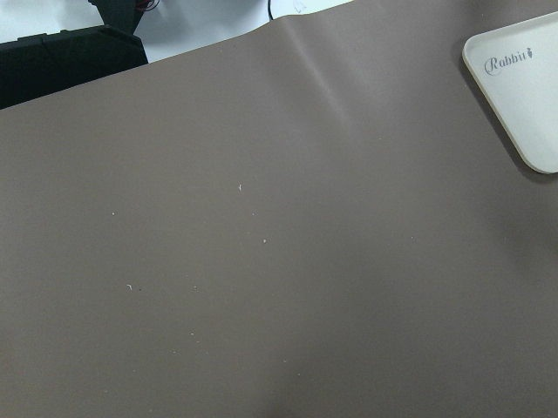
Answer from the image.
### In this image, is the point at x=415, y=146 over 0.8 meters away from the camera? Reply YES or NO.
NO

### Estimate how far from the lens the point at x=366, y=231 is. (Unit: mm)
about 483 millimeters

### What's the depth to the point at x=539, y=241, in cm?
about 50 centimeters

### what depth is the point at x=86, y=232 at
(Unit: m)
about 0.45 meters

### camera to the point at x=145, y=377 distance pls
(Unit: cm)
about 41 centimeters

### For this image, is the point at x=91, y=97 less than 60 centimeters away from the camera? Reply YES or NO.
YES

